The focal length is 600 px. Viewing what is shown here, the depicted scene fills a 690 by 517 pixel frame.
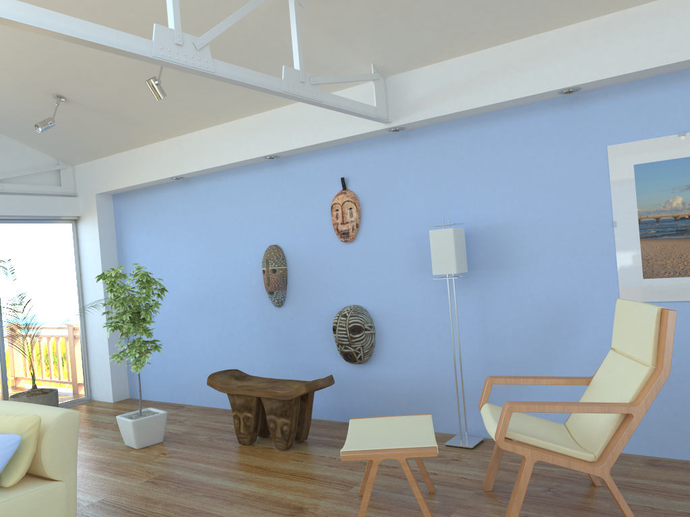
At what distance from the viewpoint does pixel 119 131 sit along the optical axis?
5535mm

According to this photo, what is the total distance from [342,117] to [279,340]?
1980 millimetres

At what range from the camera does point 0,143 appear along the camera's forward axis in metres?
5.90

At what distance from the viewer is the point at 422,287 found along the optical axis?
4.33 meters

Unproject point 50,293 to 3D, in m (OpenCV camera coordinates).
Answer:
(-3.08, 0.36, 6.24)

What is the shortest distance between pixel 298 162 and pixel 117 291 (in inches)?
68.3

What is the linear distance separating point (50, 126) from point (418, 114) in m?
3.12

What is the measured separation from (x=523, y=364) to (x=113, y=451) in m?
3.08

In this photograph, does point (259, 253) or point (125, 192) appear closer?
point (259, 253)

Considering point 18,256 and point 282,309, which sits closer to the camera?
point 282,309

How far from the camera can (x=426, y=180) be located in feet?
14.0

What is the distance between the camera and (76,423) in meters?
3.10

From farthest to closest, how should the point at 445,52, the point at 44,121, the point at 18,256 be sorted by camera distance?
1. the point at 18,256
2. the point at 44,121
3. the point at 445,52

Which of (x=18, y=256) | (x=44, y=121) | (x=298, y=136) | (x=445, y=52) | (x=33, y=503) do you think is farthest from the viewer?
(x=18, y=256)

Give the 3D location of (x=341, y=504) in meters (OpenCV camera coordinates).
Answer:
(-0.02, 1.32, 3.20)

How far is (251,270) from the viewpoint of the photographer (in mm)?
5305

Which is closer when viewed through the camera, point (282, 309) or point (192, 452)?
point (192, 452)

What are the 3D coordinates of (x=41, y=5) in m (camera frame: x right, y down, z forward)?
(-2.00, -1.66, 3.93)

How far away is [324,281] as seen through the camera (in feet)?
15.9

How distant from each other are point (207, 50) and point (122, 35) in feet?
1.52

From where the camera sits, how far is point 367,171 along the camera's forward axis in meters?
4.55

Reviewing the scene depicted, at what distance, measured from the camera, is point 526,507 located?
297cm

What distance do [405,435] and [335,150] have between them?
8.06ft
